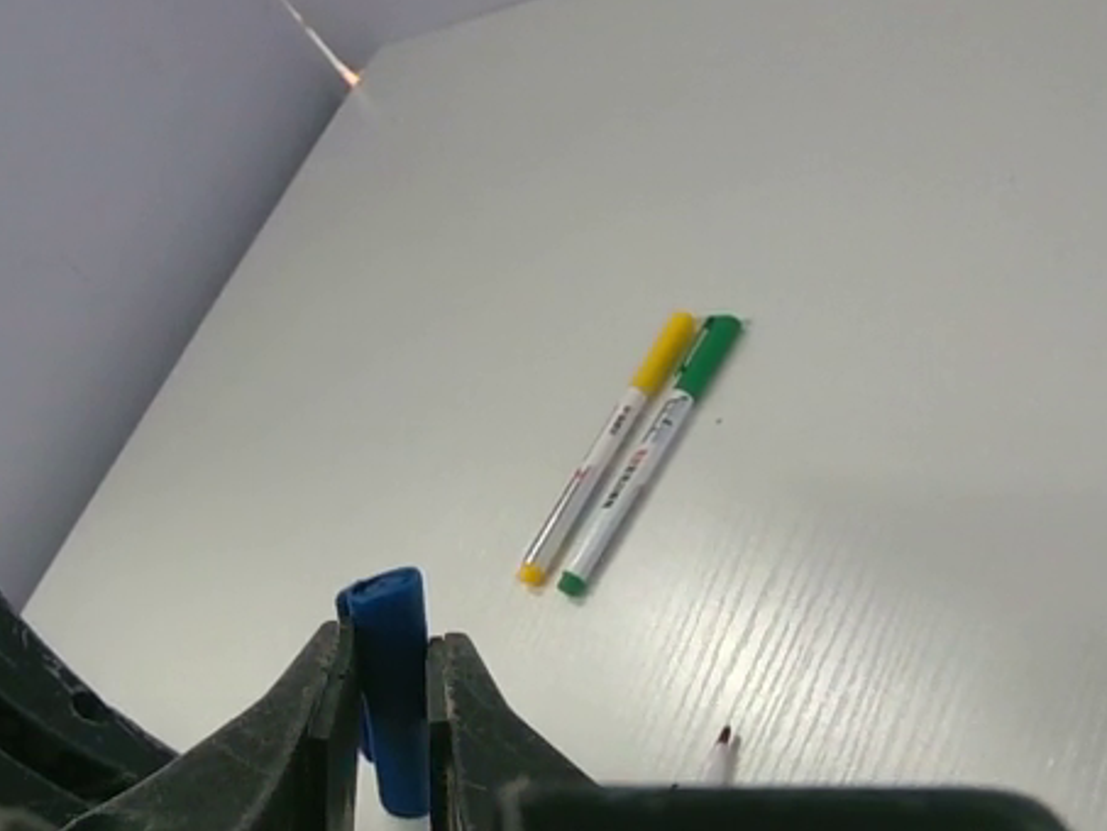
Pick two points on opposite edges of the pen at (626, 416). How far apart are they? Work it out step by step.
Real size: about 14.1 cm
Edge pixels: (525, 583), (689, 314)
Size in pixels = sqrt((689 - 525)^2 + (583 - 314)^2) = 315 px
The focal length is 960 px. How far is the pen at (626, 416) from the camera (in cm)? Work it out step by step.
Depth = focal length * real size / size in pixels = 960 * 14.1 / 315 = 43.0 cm
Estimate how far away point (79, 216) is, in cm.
72.4
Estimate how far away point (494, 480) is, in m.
0.461
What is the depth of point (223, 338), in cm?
71.4
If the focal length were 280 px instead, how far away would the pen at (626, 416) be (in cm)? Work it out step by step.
Depth = focal length * real size / size in pixels = 280 * 14.1 / 315 = 12.5 cm
